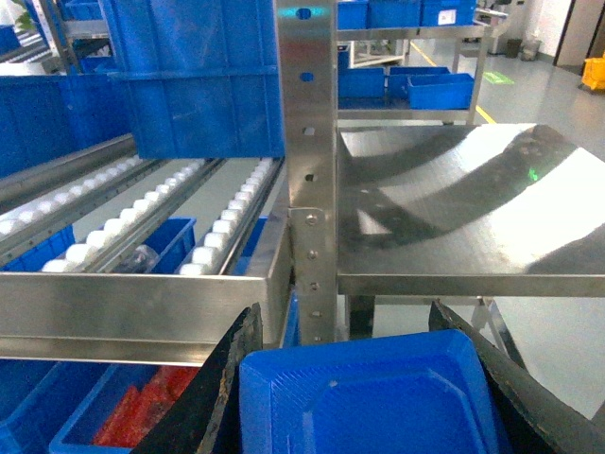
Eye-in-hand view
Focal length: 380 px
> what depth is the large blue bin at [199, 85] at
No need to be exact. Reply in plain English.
Measured from the camera, the large blue bin at [199, 85] is 71 centimetres away.
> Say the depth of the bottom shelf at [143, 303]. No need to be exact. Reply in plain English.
The range from the camera to the bottom shelf at [143, 303] is 32 centimetres.
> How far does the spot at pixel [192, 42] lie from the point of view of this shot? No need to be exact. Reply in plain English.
Relative to the camera, the spot at pixel [192, 42] sits at a depth of 68 centimetres.
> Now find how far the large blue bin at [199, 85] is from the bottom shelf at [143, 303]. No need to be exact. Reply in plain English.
The actual distance between the bottom shelf at [143, 303] and the large blue bin at [199, 85] is close to 52 centimetres.
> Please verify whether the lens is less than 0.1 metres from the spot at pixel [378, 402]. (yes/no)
yes
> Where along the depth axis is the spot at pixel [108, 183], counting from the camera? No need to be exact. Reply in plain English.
The camera is separated from the spot at pixel [108, 183] by 69 centimetres.
